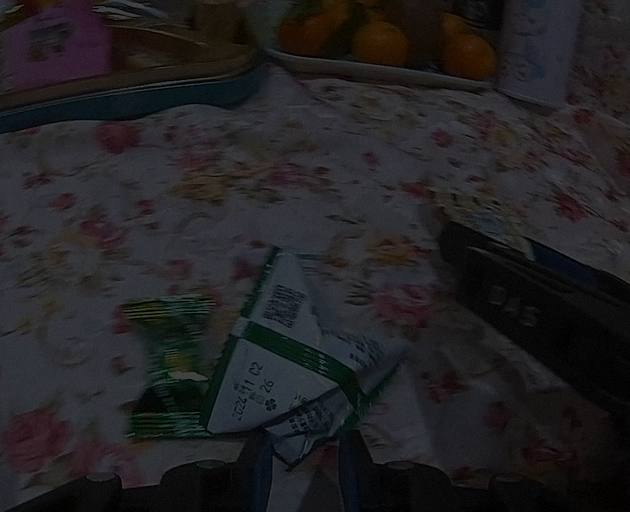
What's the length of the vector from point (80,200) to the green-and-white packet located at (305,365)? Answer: about 15.3 cm
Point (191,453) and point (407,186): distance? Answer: about 18.4 cm
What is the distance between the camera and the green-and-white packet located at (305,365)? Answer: about 15.9 cm
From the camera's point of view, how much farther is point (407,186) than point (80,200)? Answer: about 4.1 cm
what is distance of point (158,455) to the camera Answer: about 16.0 cm
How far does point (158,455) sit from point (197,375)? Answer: about 3.5 cm
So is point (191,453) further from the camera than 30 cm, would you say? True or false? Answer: false
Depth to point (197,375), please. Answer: about 18.2 cm
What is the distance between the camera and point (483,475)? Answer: about 17.0 cm
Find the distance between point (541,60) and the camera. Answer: about 35.0 cm
